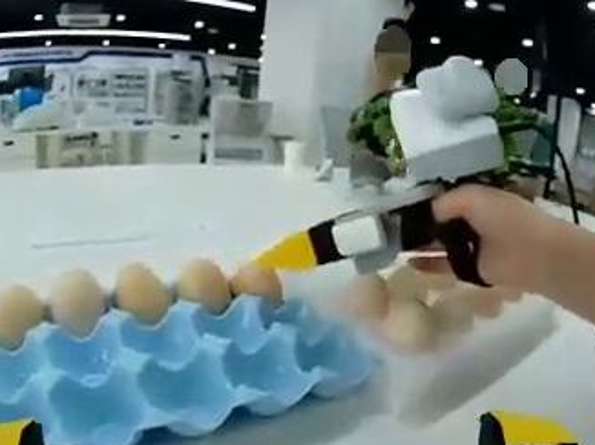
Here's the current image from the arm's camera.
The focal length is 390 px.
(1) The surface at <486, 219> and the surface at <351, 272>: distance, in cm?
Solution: 16.9 cm
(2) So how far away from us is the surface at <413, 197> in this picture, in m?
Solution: 0.236 m
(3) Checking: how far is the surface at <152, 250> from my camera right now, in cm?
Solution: 43.9 cm
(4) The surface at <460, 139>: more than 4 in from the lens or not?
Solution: yes
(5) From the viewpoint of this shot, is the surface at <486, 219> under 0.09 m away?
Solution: no
